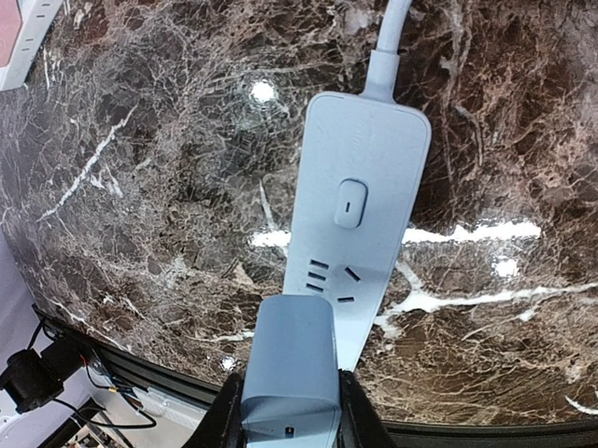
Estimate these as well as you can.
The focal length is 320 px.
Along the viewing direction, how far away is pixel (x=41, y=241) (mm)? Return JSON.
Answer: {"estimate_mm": 337}
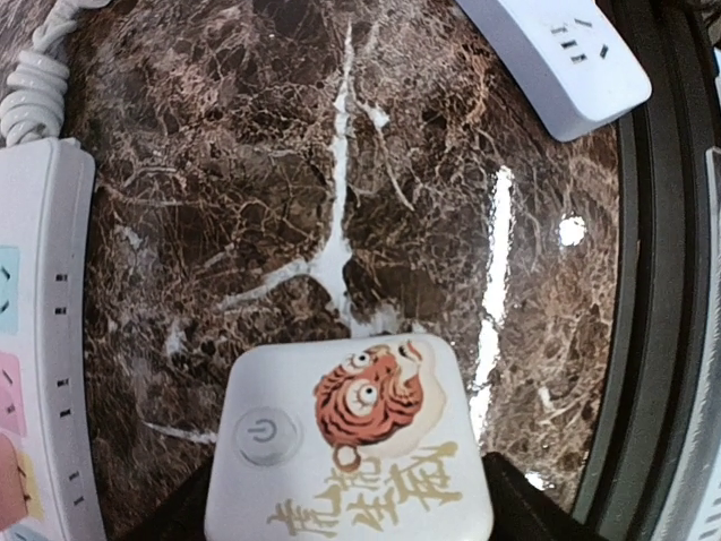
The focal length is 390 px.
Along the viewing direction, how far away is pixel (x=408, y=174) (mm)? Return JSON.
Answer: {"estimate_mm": 136}
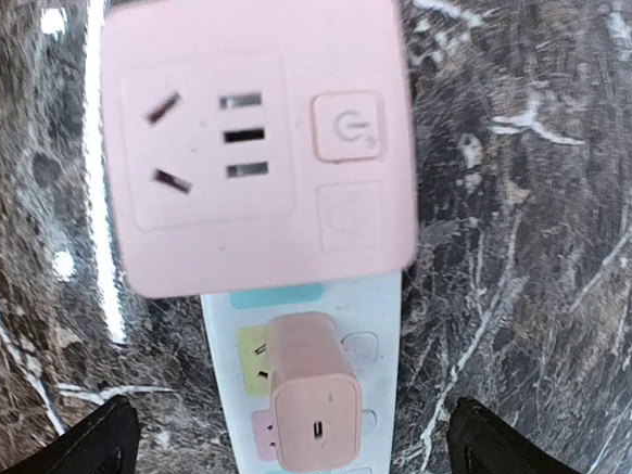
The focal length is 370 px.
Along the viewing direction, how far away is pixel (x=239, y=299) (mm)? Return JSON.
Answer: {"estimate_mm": 134}
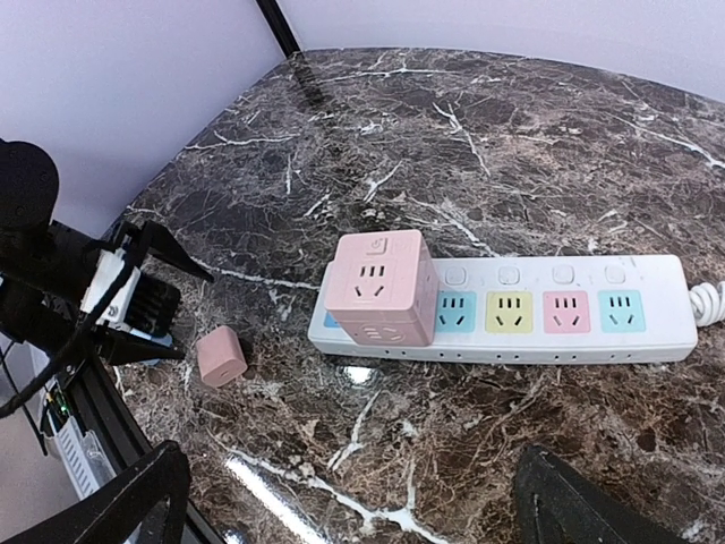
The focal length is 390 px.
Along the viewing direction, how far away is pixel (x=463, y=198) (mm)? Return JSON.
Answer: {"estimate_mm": 372}
